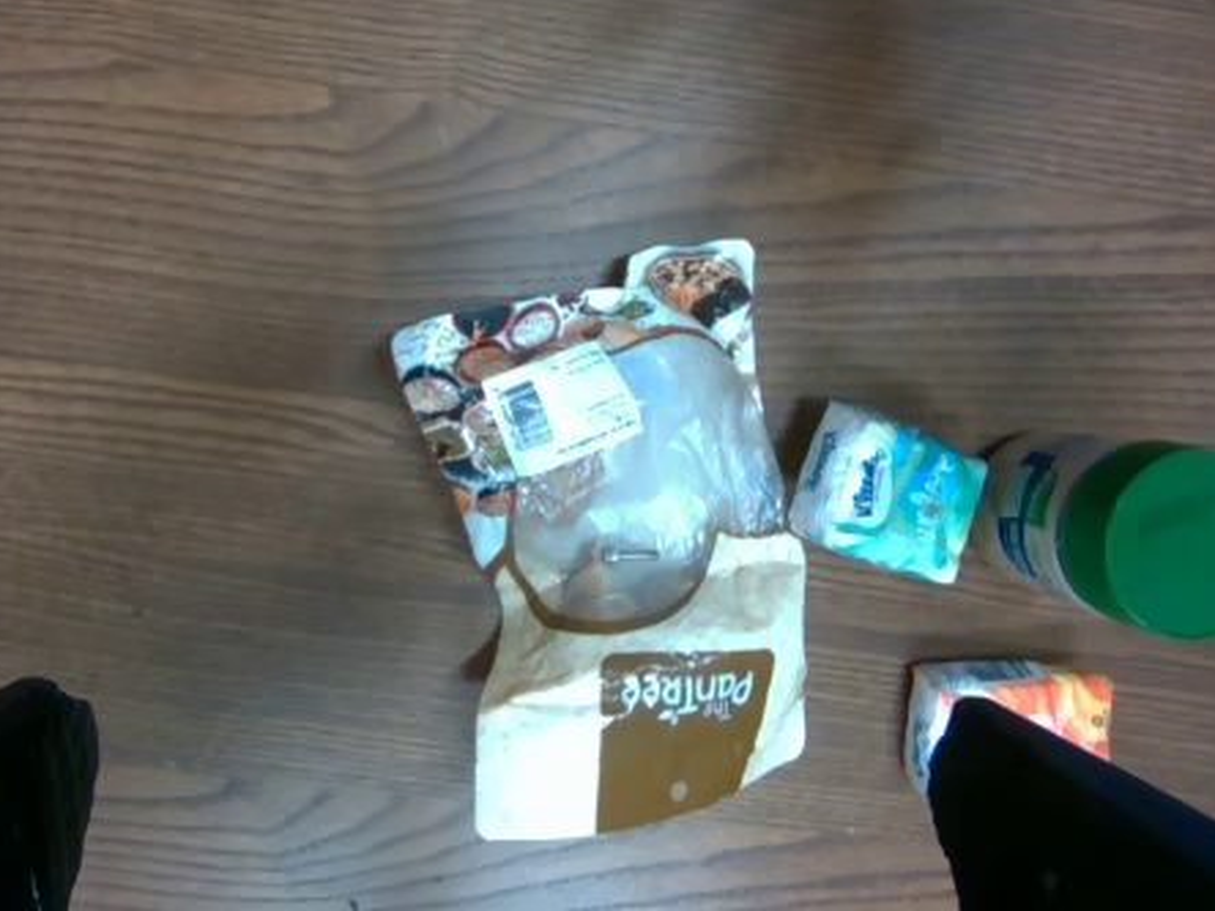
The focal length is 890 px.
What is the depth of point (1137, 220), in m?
0.373
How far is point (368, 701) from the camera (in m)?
0.369
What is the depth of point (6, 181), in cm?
35.1
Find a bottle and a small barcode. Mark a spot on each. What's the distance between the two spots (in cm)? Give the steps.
Bottle: pixel (1139, 526), depth ≈ 29.3 cm
Small barcode: pixel (532, 430), depth ≈ 31.5 cm
Offset in the image plane ≈ 20.4 cm
Depth offset = 31.5 - 29.3 = 2.2 cm
Distance = sqrt(offset in the image plane^2 + depth offset^2) = sqrt(20.4^2 + 2.2^2) = 20.5 cm
